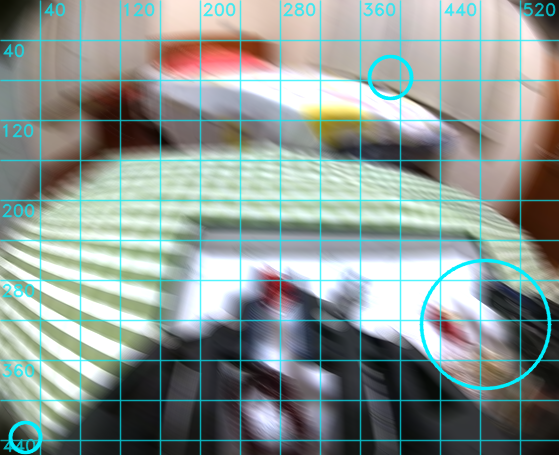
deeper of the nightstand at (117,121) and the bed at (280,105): nightstand
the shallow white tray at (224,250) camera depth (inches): 7.5
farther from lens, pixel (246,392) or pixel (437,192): pixel (437,192)
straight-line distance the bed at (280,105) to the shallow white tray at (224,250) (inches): 13.3
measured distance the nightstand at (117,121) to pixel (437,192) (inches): 82.7
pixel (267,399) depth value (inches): 4.2
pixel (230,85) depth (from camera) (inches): 19.7
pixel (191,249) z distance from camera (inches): 6.5
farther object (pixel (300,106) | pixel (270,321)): pixel (300,106)
